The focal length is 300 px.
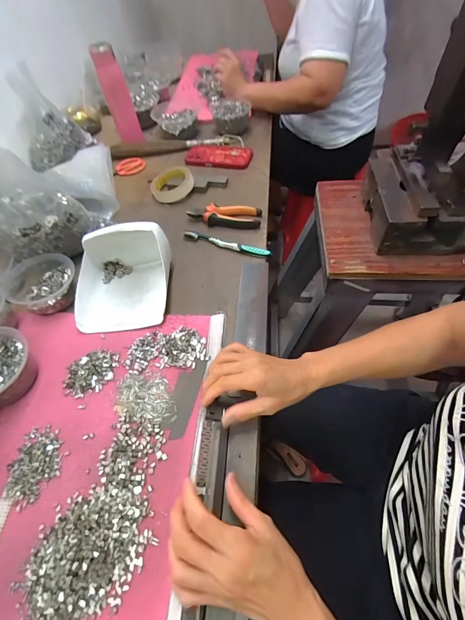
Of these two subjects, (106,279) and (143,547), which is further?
(106,279)

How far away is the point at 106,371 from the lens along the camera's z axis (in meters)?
0.433

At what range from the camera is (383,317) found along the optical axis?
122.0 cm

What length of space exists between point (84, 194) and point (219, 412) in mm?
542

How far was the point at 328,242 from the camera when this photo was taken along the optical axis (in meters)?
0.609

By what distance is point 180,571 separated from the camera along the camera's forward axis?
0.261 m

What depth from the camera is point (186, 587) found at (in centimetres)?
26.0

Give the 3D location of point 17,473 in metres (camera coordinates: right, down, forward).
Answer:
(-0.263, 0.200, 0.364)

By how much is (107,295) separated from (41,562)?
0.359 m

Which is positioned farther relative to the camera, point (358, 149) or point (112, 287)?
point (358, 149)

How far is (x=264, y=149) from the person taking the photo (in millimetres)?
765

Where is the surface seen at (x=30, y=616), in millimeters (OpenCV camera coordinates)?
(-196, 298, 289)

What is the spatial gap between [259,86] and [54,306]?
79.8cm

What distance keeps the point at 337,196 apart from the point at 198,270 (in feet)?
1.274

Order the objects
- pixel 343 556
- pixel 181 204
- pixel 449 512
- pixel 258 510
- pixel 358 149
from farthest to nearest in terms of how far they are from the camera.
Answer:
1. pixel 358 149
2. pixel 181 204
3. pixel 343 556
4. pixel 258 510
5. pixel 449 512

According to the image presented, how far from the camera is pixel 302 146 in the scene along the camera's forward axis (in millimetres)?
1010

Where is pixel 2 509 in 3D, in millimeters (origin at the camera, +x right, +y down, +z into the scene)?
(-269, 233, 347)

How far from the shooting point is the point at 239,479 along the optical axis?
35.3 centimetres

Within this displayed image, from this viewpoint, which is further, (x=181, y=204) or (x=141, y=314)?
(x=181, y=204)

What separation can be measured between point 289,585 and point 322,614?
3.7cm

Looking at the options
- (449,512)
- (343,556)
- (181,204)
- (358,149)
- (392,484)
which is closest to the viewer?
(449,512)

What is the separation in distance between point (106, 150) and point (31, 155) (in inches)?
11.03

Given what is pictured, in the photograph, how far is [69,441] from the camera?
1.261ft
